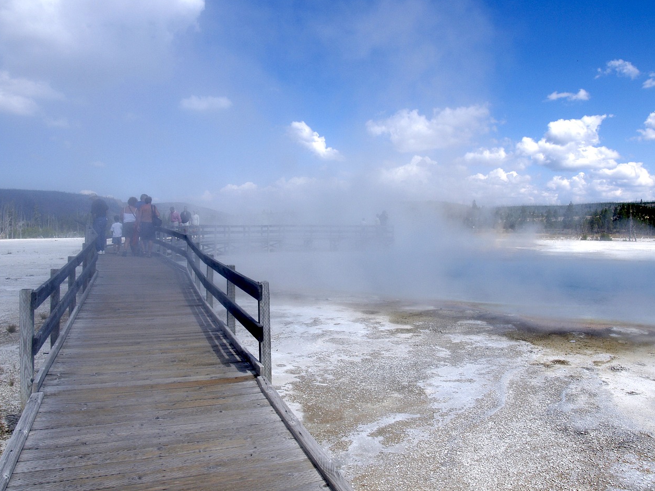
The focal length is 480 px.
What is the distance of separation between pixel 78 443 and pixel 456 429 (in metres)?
3.29

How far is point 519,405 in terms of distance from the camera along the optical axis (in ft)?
17.1

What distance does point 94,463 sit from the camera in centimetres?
263

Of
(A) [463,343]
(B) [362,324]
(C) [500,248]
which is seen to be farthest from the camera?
(C) [500,248]

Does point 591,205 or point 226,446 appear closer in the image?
point 226,446

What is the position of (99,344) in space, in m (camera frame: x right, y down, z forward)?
(-2.38, 1.03, 5.00)

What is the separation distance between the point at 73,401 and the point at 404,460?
2.64 m

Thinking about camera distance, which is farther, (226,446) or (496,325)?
(496,325)

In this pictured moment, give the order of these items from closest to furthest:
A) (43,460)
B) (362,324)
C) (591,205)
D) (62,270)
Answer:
(43,460) < (62,270) < (362,324) < (591,205)

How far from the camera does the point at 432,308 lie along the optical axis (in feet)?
36.9

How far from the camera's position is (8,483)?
7.81 ft

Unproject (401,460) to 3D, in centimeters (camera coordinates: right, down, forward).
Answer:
(62, 181, 401)

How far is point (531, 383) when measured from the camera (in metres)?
5.93

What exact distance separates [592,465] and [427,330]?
4.92 m

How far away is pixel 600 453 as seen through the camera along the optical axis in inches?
164

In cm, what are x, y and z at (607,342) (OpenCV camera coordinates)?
(479, 166, 818)

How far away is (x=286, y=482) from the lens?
2.46 metres

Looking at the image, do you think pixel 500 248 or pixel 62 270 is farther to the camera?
pixel 500 248

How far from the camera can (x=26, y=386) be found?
3.51 m

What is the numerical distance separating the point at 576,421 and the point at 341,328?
4.62m

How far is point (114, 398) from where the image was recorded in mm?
3558

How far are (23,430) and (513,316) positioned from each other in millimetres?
9590

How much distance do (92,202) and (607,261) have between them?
23.8 meters
